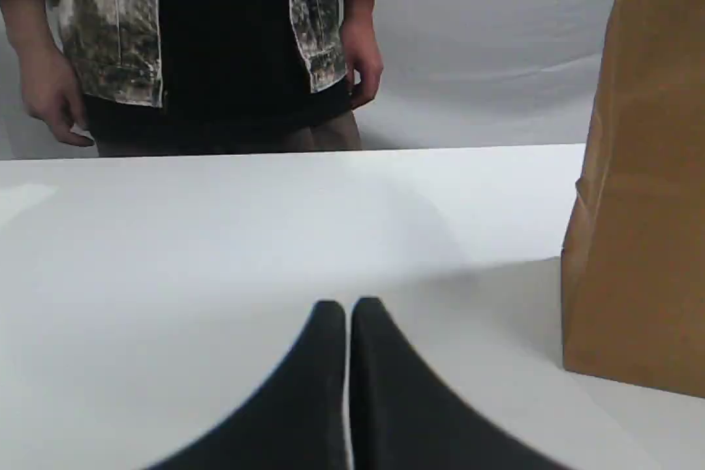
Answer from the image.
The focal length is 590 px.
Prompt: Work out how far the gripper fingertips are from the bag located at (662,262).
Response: Approximately 280 mm

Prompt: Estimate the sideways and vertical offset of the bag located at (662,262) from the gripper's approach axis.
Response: Right by 183 mm, then down by 77 mm

